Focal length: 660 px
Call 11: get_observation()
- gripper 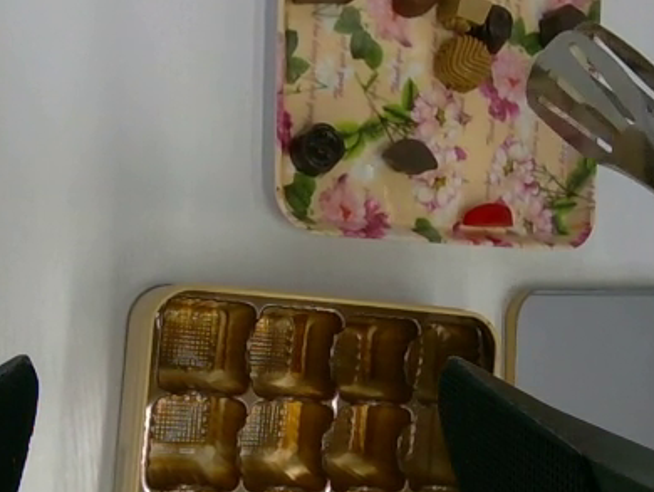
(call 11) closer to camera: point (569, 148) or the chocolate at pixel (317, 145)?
The chocolate at pixel (317, 145).
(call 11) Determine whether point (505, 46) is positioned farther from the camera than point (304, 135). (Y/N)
Y.
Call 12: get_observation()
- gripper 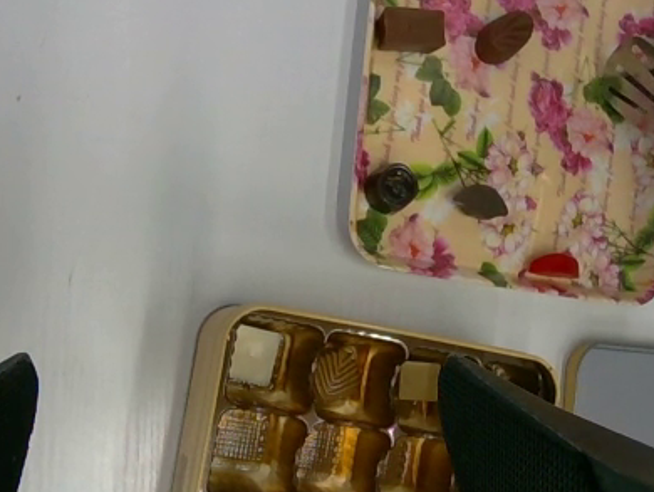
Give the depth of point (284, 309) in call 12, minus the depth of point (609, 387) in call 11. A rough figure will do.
-150mm.
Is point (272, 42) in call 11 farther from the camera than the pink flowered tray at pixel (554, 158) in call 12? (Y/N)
N.
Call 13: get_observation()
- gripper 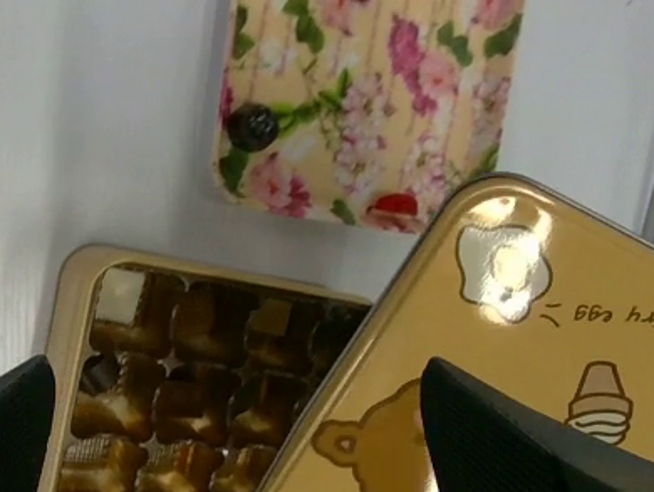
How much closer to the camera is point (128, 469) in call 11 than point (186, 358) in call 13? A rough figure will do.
70mm.
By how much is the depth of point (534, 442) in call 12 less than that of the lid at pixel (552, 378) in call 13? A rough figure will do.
106mm.
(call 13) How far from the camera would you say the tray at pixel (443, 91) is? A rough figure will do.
Approx. 457mm.
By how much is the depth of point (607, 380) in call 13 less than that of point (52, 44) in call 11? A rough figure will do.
96mm.
